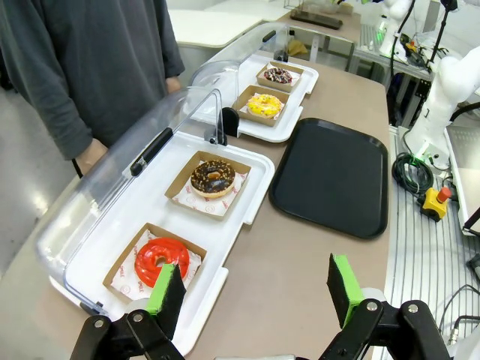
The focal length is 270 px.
**Turn the image upside down: which of the chocolate donut seen at (212, 178) or the yellow donut seen at (264, 105) would now appear higher?**
the chocolate donut

**Of the statements the red donut seen at (159, 247) is nearer or the yellow donut seen at (264, 105) is nearer, regarding closeness to the lens, which one is an error?**
the yellow donut is nearer

**Suppose I rotate this shot 90° clockwise to make it portrait. Will the red donut seen at (159, 247) sit higher or lower in the frame than the yellow donut seen at (264, 105)?**
higher

**Which vertical rule-of-thirds line is the white tray seen at (142, 204) farther from: right or left?**
right

